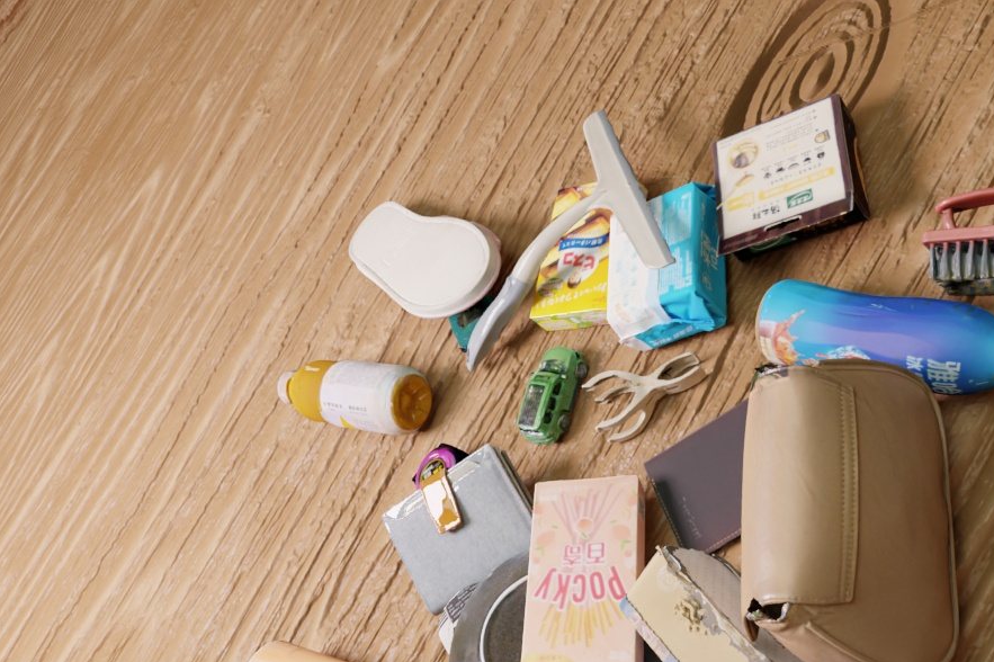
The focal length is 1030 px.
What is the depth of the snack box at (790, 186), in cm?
83.6
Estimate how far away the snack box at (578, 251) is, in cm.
94.9
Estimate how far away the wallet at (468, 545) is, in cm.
87.7
